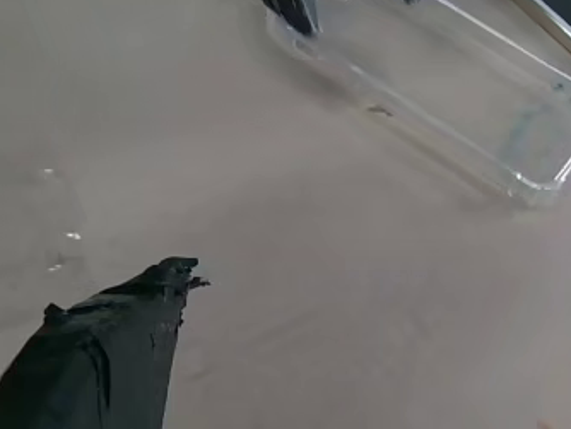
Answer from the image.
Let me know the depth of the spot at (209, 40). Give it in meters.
0.248
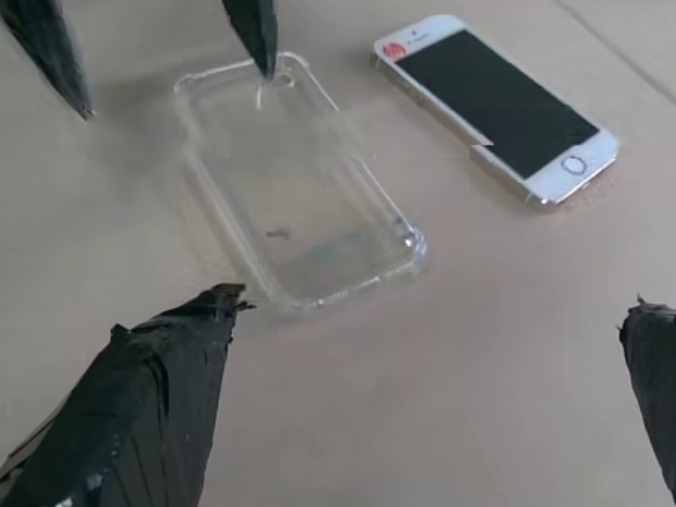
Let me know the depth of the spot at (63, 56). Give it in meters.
0.192
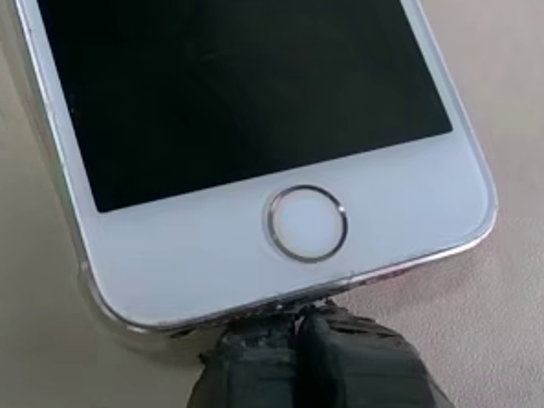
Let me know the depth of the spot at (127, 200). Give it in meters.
0.092
